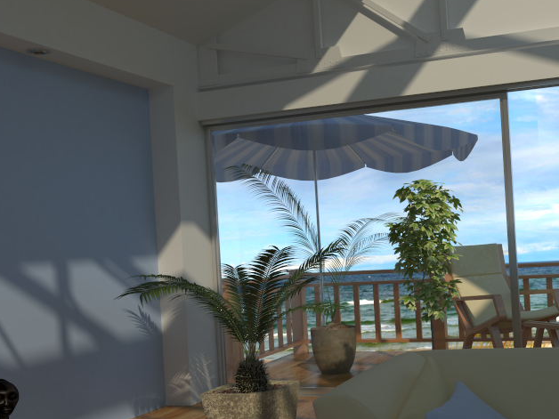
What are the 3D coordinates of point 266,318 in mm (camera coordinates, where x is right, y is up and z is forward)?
(-74, -631, 4581)

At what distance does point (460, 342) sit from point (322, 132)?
5.67 ft

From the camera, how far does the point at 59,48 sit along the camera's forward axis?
449 cm

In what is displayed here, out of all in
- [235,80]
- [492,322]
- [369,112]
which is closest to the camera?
[492,322]

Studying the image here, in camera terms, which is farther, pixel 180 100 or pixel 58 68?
pixel 180 100

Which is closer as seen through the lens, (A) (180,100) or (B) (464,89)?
(B) (464,89)

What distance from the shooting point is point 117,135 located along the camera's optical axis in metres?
5.26

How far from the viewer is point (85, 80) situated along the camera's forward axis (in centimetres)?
501

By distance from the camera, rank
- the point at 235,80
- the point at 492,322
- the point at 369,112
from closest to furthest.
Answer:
the point at 492,322 → the point at 369,112 → the point at 235,80

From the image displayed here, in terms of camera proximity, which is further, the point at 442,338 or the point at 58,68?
the point at 442,338

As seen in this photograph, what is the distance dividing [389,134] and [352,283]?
3.44ft

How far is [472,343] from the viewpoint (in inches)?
199

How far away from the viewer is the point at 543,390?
8.16ft

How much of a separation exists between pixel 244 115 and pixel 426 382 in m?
3.60

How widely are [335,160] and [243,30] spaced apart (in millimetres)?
1177

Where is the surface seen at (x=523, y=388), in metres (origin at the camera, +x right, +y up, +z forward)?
(0.80, -0.59, 2.52)

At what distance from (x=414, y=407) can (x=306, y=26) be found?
3.87m

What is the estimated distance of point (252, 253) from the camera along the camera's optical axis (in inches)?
226

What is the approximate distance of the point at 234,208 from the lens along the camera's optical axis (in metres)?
5.80

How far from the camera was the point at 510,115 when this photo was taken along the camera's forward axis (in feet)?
36.7

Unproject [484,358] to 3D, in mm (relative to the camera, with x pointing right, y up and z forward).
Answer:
(709, -517, 2666)

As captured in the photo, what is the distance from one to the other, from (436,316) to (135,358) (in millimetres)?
2054

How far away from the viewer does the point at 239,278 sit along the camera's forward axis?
5.04 m
